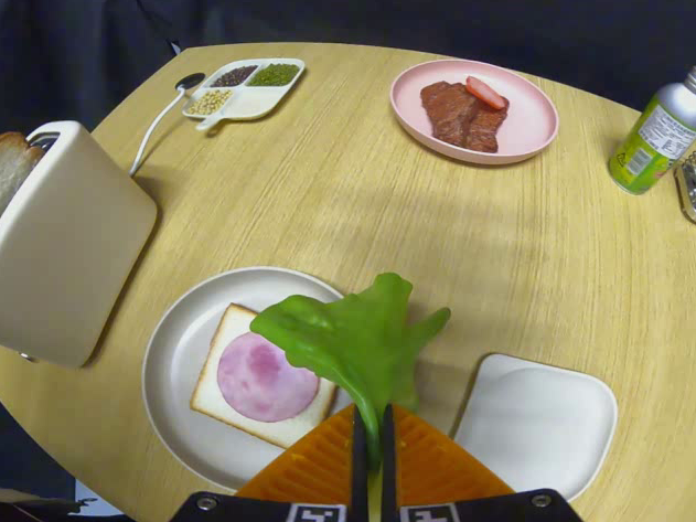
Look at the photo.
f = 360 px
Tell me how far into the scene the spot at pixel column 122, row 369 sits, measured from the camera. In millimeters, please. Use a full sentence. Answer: Along the camera's viewing axis, the spot at pixel column 122, row 369 is 282 mm out.
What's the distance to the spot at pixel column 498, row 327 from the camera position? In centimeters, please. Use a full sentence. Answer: The estimated depth of the spot at pixel column 498, row 327 from the camera is 27.0 cm.
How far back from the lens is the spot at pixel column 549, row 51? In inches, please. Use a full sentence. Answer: The distance from the camera to the spot at pixel column 549, row 51 is 17.1 in.
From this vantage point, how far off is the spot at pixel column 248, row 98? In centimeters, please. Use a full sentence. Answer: Seen from the camera, the spot at pixel column 248, row 98 lies at a depth of 43.3 cm.
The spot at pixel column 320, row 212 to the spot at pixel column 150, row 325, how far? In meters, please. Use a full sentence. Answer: The segment joining the spot at pixel column 320, row 212 and the spot at pixel column 150, row 325 has a length of 0.207 m.
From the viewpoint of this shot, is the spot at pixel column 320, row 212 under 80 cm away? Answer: Yes.
